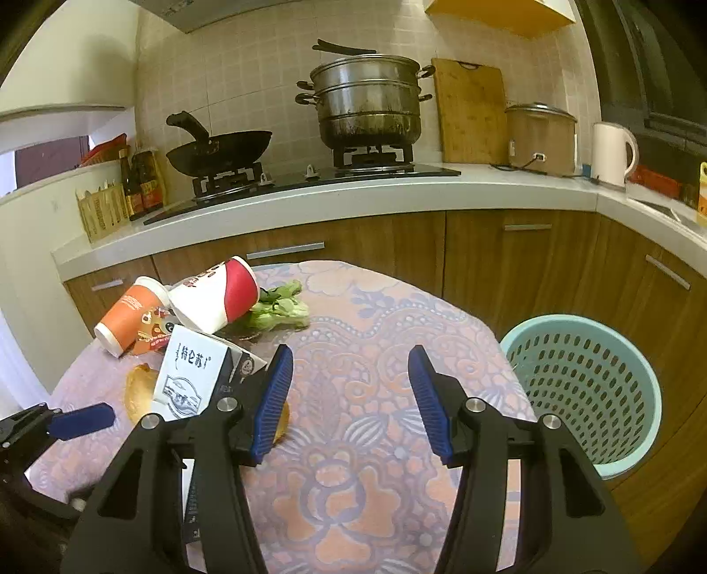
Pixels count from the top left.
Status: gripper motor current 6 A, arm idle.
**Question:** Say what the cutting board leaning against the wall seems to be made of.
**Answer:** Wood or bamboo

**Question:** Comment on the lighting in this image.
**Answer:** The scene is lit well enough to make out the main objects, though the edges of the frame are darker.

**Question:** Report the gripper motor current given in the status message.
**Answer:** The gripper motor current is 6 A.

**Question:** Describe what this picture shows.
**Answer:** A kitchen with a stove, cookware and wooden cabinets is seen behind a cloth-covered table holding paper cups, a carton and some greens, with dark gripper fingers in the foreground.

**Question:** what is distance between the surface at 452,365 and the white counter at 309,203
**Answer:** Roughly 334 millimetres.

